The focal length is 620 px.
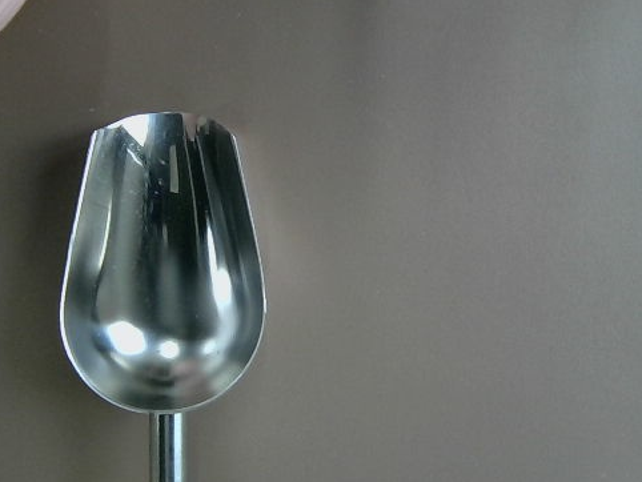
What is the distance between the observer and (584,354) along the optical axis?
349mm

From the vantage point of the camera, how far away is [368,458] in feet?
1.149

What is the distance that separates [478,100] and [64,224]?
22.9 centimetres

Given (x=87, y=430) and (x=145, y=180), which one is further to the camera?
(x=87, y=430)

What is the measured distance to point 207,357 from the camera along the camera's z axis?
1.017ft

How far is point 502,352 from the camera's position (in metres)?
0.347

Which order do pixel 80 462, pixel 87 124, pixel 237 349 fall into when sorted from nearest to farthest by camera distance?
1. pixel 237 349
2. pixel 87 124
3. pixel 80 462

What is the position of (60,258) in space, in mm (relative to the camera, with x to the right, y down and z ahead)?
(-140, 10, 329)

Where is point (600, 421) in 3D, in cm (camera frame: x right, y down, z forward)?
(16.1, 10.4, 35.4)

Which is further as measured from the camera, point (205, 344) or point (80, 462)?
point (80, 462)

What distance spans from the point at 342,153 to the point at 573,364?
177 millimetres

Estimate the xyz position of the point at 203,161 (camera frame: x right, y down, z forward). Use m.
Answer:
(-0.059, -0.039, 0.307)

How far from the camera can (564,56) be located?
0.328 metres

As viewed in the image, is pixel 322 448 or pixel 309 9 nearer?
pixel 309 9

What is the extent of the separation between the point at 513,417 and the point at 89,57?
0.302 meters

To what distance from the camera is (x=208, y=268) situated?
0.307 meters

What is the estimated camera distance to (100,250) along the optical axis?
0.984 ft

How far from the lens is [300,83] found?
0.324m

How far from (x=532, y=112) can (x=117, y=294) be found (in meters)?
0.235

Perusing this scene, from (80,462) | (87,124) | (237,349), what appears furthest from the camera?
(80,462)

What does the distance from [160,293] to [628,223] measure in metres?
0.254

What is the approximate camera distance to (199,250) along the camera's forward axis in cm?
30.8

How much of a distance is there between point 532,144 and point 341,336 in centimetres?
14.6
